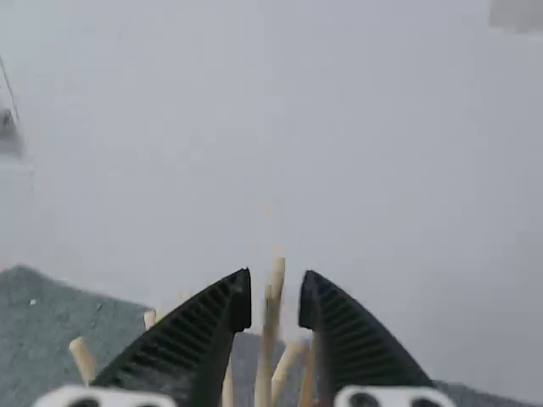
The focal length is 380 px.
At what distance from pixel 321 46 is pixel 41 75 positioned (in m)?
0.32

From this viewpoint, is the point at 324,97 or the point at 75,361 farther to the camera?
the point at 75,361

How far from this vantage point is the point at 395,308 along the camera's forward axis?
0.40 m

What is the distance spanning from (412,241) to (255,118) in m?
0.19

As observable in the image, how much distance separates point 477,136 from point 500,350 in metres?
0.22

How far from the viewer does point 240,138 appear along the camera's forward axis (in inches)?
14.69

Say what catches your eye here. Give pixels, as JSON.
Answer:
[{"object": "chopstick", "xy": [271, 340]}]

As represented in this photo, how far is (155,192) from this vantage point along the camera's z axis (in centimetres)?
44.2

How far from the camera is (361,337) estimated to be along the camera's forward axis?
9.0cm

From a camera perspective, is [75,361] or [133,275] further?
[133,275]

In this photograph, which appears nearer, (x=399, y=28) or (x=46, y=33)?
(x=399, y=28)

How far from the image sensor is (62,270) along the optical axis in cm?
56.6

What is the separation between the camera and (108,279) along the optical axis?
0.54 meters

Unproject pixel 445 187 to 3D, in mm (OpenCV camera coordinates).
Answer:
(139, -14, 321)

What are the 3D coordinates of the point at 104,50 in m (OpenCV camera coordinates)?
(-0.174, -0.153, 0.381)

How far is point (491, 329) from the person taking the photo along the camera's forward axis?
14.51 inches

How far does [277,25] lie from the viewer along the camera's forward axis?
31.3 centimetres

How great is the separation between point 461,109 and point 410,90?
4.0 cm
